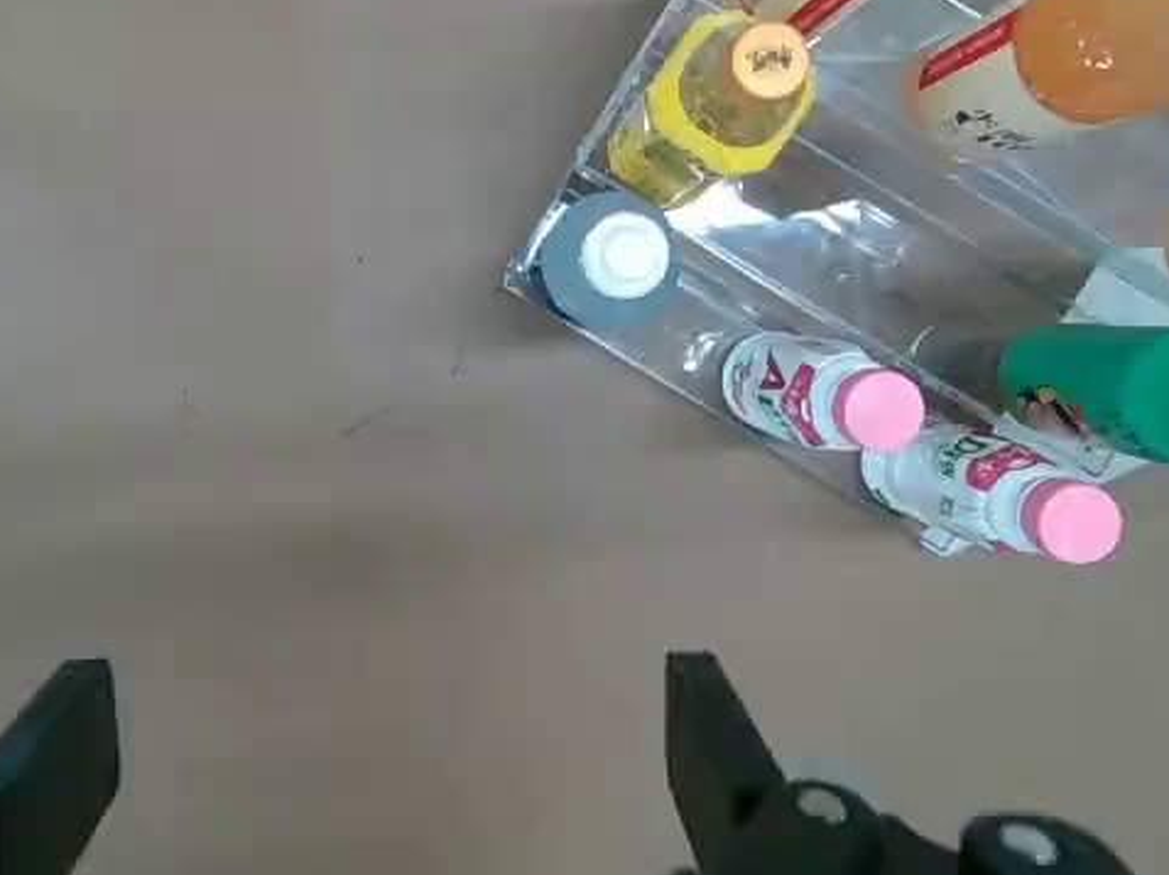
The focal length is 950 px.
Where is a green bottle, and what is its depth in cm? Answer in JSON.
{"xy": [1148, 388], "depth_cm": 43.3}
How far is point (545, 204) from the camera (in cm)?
65.3
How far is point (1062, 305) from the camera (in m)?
0.61
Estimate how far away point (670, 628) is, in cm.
65.9
